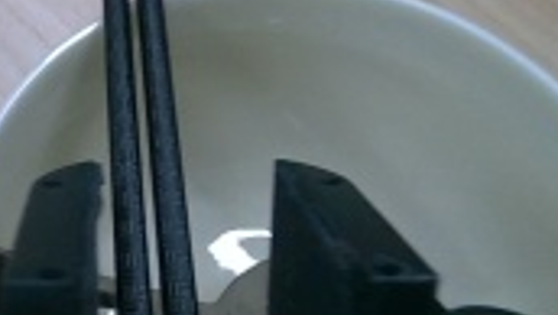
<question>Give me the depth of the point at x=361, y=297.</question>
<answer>The z-distance from the camera to the point at x=361, y=297 is 3.0 inches.</answer>
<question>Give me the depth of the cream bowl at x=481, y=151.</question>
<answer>The z-distance from the camera to the cream bowl at x=481, y=151 is 6.1 inches.</answer>
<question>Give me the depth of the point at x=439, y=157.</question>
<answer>The z-distance from the camera to the point at x=439, y=157 is 6.3 inches.</answer>
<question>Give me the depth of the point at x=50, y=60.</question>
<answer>The z-distance from the camera to the point at x=50, y=60 is 4.4 inches.</answer>
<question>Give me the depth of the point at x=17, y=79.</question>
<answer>The z-distance from the camera to the point at x=17, y=79 is 7.7 inches.</answer>
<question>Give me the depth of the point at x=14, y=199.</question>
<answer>The z-distance from the camera to the point at x=14, y=199 is 4.5 inches.</answer>
